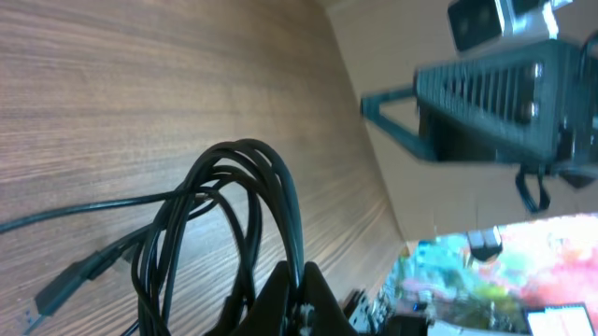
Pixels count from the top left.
The distance between the lens and the surface at (353, 273) is six hundred forty millimetres.
Between the surface at (552, 234) and the surface at (210, 287), the nearer to the camera turns out to be the surface at (210, 287).
The direct distance between the surface at (468, 209) and the surface at (43, 184) works out to nine hundred seventeen millimetres.
Of the surface at (468, 209) and the surface at (122, 37), the more distant from the viewpoint is the surface at (468, 209).
Between the surface at (43, 184) and the surface at (484, 105), the greater distance from the camera belongs to the surface at (43, 184).
A string stretched from the surface at (484, 105) to the surface at (353, 273) would measure five hundred forty-one millimetres.
